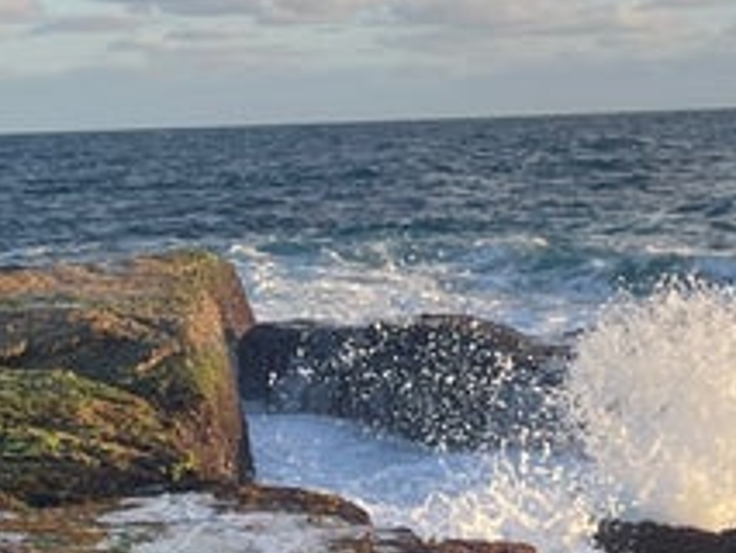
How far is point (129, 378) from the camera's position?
10.7 metres

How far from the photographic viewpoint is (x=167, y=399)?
10407 mm

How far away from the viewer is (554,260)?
27697mm

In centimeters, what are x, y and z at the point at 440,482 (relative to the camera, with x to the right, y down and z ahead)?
(47, 134, 1170)

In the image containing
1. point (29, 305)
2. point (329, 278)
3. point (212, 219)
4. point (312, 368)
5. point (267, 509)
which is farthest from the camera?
point (212, 219)

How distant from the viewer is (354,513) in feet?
25.1

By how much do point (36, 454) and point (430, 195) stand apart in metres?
36.2

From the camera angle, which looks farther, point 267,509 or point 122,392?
point 122,392

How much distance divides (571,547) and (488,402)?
183 inches

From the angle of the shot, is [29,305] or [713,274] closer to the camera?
[29,305]

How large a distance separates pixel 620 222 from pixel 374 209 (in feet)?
22.4

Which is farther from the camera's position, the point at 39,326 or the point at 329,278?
the point at 329,278

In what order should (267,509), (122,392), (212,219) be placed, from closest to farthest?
(267,509) → (122,392) → (212,219)

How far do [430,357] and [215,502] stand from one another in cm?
698

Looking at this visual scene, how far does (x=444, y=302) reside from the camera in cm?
2334

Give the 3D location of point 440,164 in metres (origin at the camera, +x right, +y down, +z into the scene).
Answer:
(2.58, -3.97, 63.85)

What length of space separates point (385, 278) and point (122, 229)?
1242 centimetres

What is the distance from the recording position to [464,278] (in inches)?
1043

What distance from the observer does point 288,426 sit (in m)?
14.1

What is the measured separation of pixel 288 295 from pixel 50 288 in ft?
34.8

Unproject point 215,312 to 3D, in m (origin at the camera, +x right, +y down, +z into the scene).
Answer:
(-1.23, 0.30, 14.63)

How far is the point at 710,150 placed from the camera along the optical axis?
7091cm

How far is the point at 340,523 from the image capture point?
725 cm
